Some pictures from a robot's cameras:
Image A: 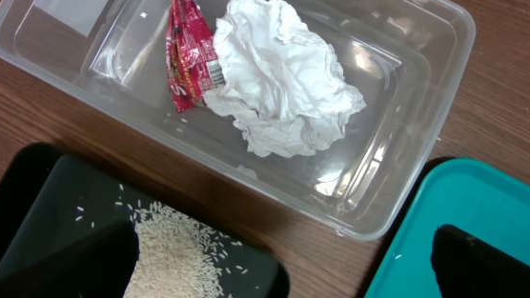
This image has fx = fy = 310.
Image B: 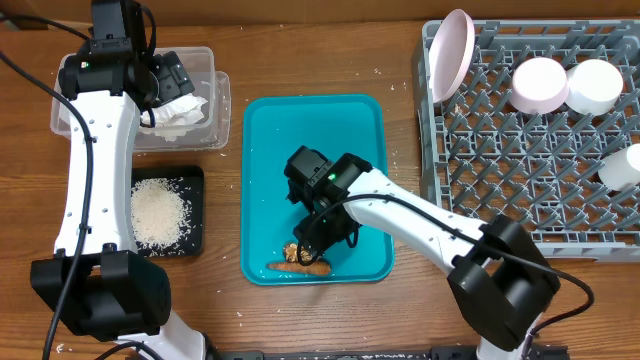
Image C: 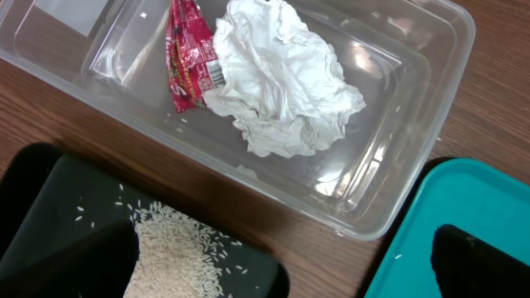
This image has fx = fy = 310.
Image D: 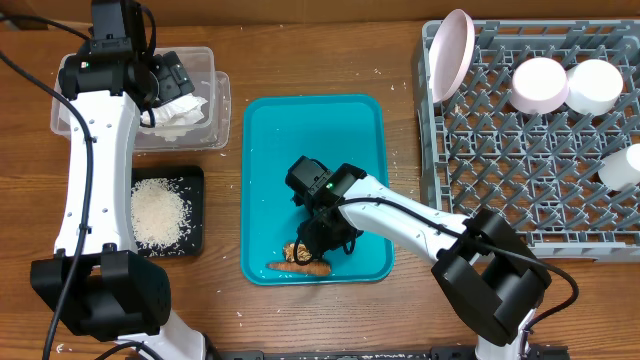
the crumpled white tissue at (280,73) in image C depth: 29.2 cm
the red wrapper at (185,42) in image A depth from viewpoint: 30.0 cm
